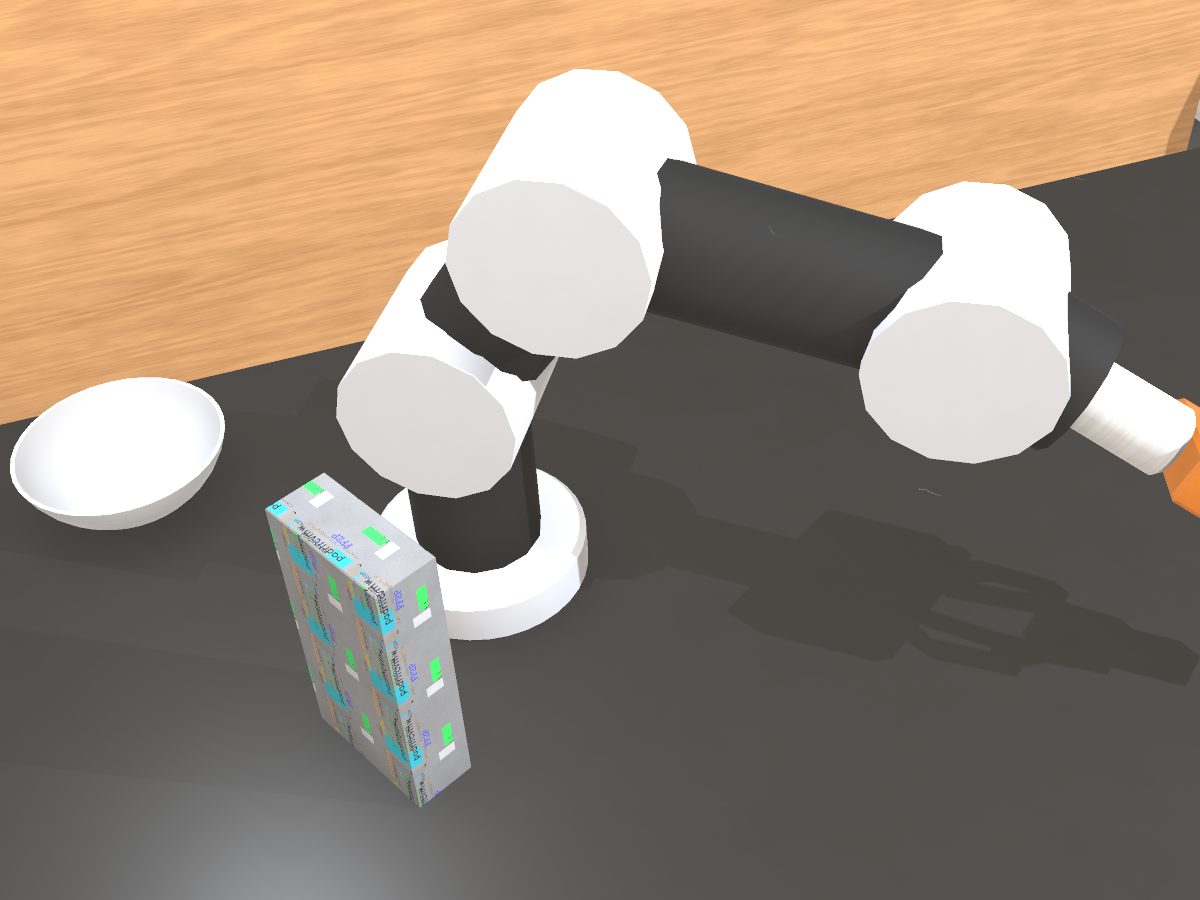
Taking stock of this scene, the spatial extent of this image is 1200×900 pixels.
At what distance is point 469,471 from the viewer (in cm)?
83.2

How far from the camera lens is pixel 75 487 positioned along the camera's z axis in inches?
40.88

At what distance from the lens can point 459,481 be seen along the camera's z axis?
0.839 metres

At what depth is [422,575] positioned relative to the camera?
0.729 metres

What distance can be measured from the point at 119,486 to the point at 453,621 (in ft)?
0.984

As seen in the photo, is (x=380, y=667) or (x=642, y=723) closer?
(x=380, y=667)

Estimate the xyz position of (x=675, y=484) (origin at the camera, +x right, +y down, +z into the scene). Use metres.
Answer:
(0.054, 0.024, 1.023)

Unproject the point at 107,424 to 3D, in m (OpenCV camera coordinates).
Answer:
(-0.365, -0.019, 1.067)

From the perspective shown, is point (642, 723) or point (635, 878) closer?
point (635, 878)

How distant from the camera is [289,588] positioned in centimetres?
79.9

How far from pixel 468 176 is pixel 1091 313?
61.8 centimetres

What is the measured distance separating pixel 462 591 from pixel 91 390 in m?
0.351

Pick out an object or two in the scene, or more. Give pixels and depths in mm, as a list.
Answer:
- box (373, 635): 738 mm

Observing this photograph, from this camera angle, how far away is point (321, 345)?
1292mm

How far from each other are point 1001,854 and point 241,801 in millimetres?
431

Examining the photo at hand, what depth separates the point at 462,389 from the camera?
0.790 metres

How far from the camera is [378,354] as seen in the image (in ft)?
2.595

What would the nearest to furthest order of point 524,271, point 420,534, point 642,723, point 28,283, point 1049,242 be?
point 524,271
point 1049,242
point 642,723
point 420,534
point 28,283
